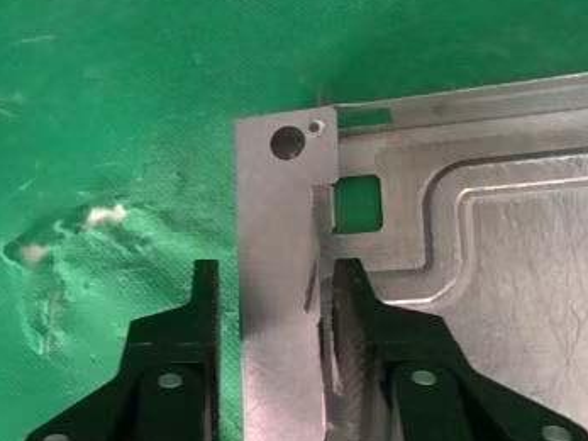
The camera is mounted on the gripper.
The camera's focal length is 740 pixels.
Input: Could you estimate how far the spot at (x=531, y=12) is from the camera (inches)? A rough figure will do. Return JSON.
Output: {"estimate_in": 7}
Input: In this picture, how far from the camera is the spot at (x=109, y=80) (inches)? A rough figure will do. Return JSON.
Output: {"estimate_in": 8}
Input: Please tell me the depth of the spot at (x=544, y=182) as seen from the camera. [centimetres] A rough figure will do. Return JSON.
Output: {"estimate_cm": 17}
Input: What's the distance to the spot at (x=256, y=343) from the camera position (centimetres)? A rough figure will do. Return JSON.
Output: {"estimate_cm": 16}
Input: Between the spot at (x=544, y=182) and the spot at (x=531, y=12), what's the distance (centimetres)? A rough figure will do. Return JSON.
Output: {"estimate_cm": 4}
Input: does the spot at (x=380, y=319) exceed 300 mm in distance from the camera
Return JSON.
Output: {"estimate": false}
